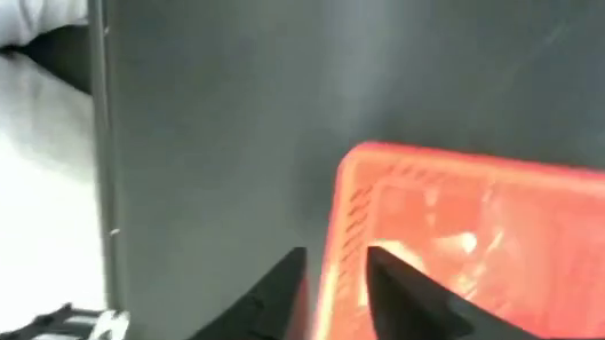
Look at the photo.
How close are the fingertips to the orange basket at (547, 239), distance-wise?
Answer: 14 cm
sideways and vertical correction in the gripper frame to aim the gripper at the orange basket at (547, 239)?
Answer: 11 cm to the right, 3 cm down
